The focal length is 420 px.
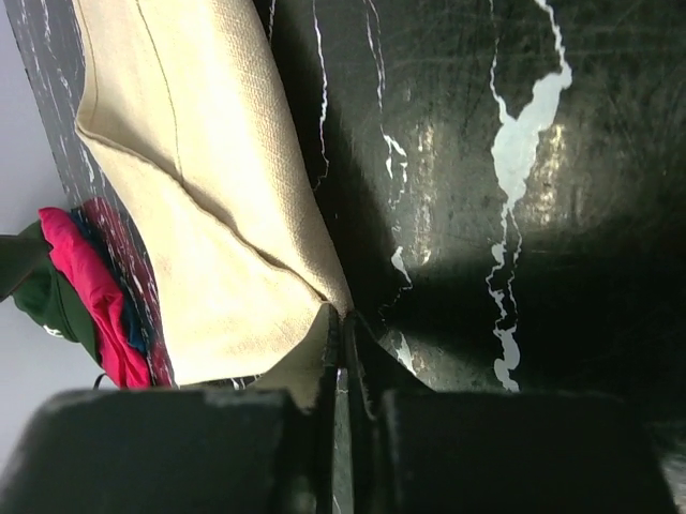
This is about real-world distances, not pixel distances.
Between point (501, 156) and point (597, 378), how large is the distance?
55mm

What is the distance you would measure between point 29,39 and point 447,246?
0.60 meters

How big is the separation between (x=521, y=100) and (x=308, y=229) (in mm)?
77

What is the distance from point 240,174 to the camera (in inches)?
6.70

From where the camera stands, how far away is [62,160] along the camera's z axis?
0.57 m

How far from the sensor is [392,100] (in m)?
0.12

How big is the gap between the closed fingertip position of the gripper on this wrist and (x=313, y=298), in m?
0.01

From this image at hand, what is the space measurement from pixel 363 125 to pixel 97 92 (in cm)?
26.9

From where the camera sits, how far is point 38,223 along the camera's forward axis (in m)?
0.63

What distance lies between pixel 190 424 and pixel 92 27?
341mm

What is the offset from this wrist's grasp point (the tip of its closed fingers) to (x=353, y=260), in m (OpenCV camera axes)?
(0.004, -0.020, 0.001)

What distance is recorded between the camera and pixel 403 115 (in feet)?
0.37

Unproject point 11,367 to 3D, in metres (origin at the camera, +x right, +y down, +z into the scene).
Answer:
(-0.578, 0.183, 0.713)

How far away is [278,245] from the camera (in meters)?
0.16

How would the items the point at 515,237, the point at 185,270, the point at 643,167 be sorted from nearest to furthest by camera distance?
the point at 643,167
the point at 515,237
the point at 185,270

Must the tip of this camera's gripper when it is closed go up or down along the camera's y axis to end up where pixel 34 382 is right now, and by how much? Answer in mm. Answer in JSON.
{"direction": "down", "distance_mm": 198}

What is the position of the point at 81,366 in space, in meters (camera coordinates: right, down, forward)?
(-0.506, 0.201, 0.792)

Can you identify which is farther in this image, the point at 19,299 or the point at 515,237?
the point at 19,299

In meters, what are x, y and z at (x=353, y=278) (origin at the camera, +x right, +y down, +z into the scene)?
(0.002, 0.006, 0.153)

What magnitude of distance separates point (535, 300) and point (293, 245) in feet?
0.26

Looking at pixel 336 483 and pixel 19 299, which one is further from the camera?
pixel 19 299

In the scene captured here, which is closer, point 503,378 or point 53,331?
point 503,378

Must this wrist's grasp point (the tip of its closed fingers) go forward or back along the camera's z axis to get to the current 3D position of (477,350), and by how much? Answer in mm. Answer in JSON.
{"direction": "back", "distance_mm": 30}

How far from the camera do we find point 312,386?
0.08 m

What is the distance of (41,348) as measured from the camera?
736 mm

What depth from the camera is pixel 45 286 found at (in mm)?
618

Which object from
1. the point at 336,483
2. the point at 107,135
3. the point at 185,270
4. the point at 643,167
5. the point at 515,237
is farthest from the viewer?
the point at 107,135
